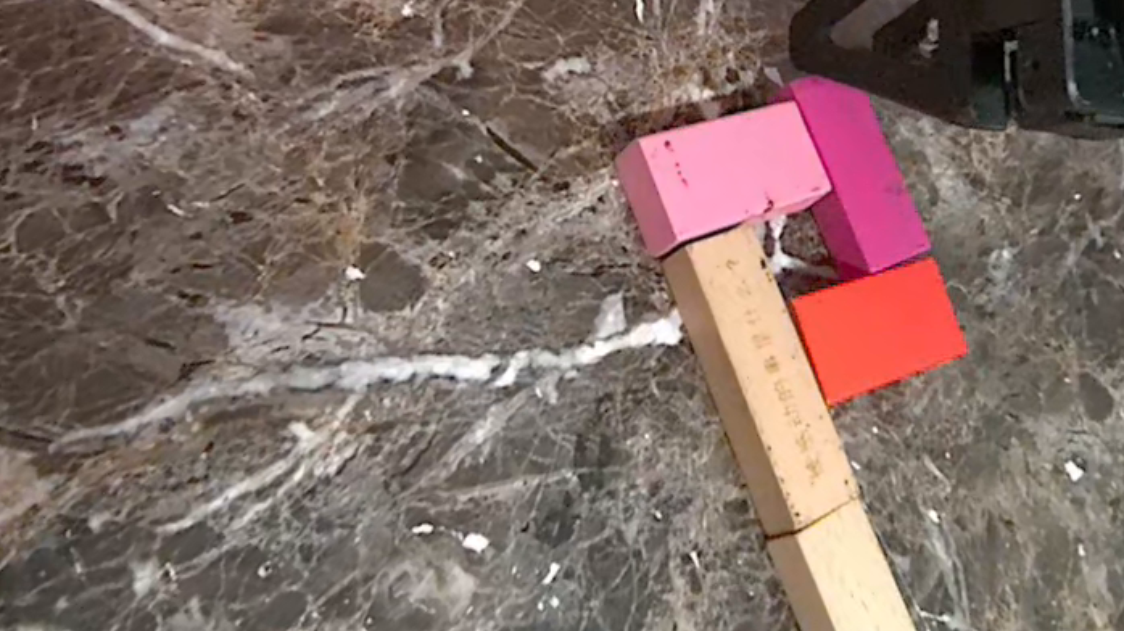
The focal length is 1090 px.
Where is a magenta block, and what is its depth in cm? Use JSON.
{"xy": [862, 176], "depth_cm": 33.3}
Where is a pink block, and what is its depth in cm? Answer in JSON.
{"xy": [715, 176], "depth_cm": 30.3}
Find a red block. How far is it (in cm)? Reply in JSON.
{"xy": [876, 327], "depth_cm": 31.3}
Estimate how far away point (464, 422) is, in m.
0.257
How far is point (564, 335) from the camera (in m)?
0.279
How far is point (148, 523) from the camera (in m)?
0.217
